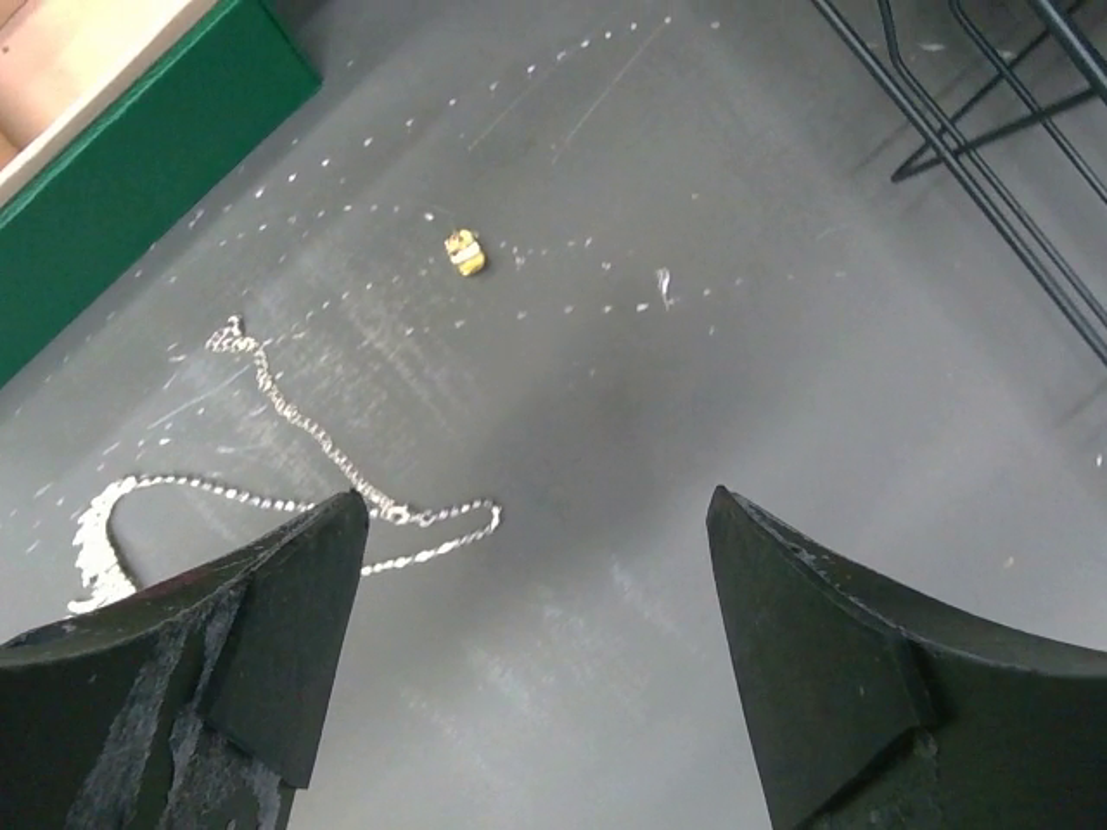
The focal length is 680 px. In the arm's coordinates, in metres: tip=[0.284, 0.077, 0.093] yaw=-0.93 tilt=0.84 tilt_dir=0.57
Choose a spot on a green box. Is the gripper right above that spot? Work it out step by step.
Green box: pixel (232, 78)
Going straight down, the gripper lands at: (522, 472)
Gap right in the picture: about -0.081 m
Gap up in the picture: about 0.111 m
Picture right, in the arm's axes = (cos(yaw), sin(yaw)) = (cos(-0.93), sin(-0.93)) = (0.598, -0.802)
Picture up, in the arm's axes = (-sin(yaw), cos(yaw)) = (0.802, 0.598)
Move = gap right * picture right + gap up * picture up = -0.081 * (0.598, -0.802) + 0.111 * (0.802, 0.598) = (0.041, 0.131) m
Goal = tip + move = (0.284, 0.077) + (0.041, 0.131) = (0.325, 0.208) m
Distance to move = sqrt(0.041^2 + 0.131^2) = 0.137 m
Lined up (within 0.02 m)? 0.137 >= 0.02, so no
